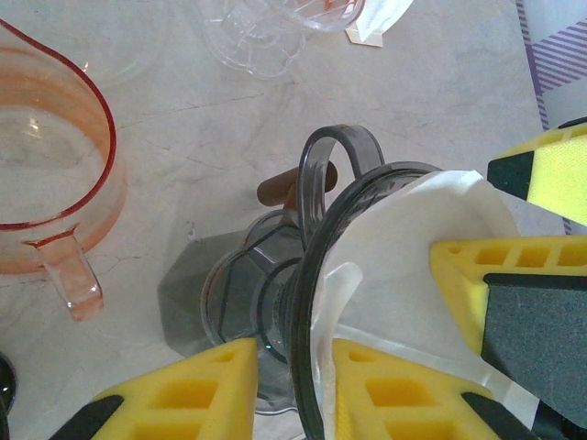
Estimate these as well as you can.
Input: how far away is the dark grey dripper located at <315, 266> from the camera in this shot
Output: 9.3 cm
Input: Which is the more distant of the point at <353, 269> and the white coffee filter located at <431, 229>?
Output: The white coffee filter located at <431, 229>
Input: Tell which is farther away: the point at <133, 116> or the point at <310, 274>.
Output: The point at <133, 116>
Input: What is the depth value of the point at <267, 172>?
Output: 28.7 cm
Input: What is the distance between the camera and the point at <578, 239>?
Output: 10.4 cm
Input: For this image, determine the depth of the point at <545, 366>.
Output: 10.5 cm
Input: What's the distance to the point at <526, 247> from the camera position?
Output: 11.3 cm
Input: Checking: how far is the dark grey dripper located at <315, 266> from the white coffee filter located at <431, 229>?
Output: 6.0 cm
